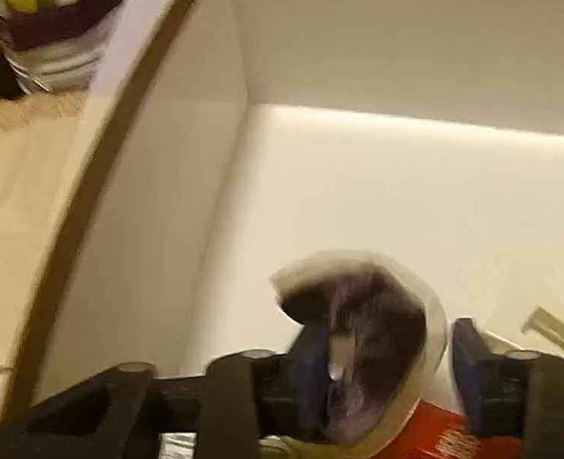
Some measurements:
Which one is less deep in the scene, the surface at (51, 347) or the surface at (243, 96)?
The surface at (51, 347)
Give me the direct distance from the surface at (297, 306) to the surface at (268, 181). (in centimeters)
14.3cm
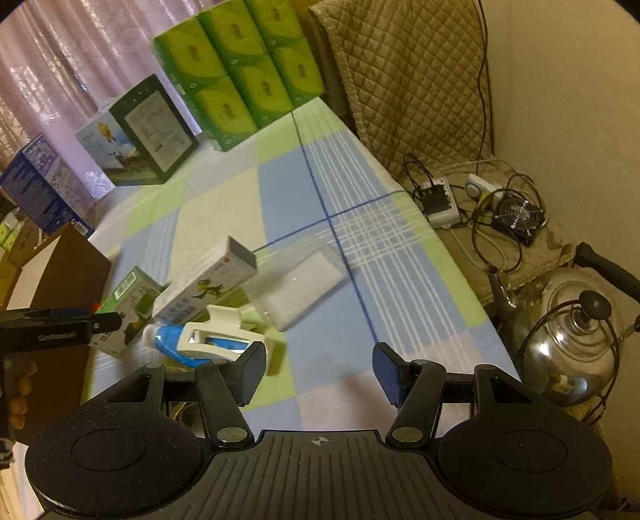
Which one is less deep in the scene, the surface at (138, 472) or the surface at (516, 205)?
The surface at (138, 472)
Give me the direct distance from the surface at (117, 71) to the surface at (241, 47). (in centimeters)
116.5cm
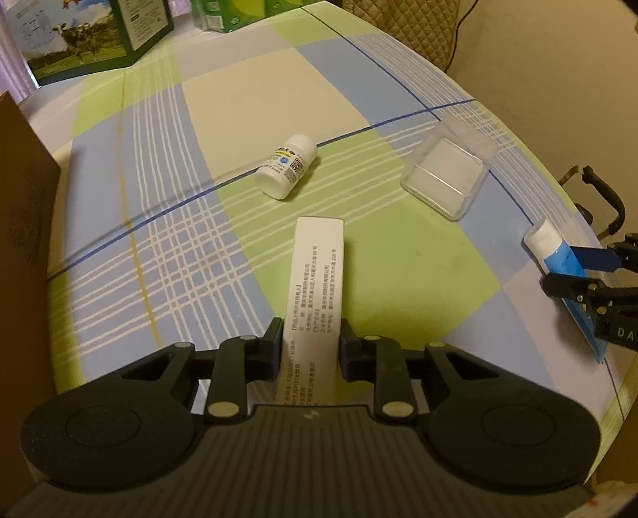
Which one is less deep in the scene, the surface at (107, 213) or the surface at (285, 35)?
The surface at (107, 213)
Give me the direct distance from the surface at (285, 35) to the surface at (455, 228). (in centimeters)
33.6cm
